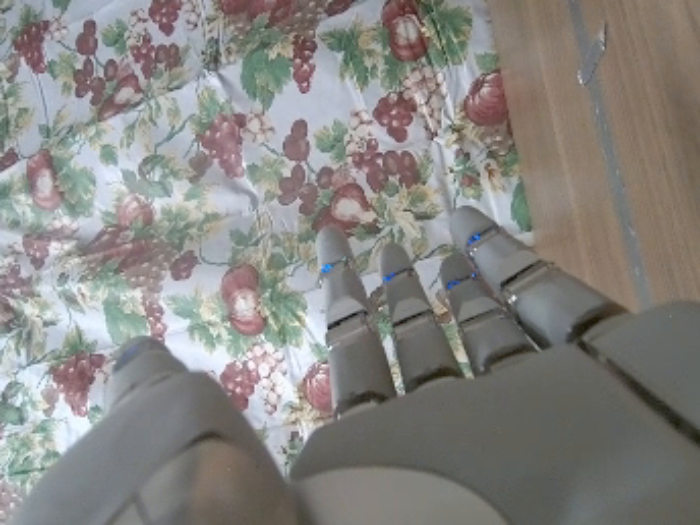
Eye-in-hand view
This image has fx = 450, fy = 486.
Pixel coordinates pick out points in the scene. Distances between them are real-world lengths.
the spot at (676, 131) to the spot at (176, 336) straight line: 60.7 cm
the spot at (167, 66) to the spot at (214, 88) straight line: 10.5 cm
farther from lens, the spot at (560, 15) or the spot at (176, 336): the spot at (176, 336)
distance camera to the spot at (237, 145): 68.6 cm
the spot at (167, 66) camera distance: 72.0 cm
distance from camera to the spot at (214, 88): 68.3 cm
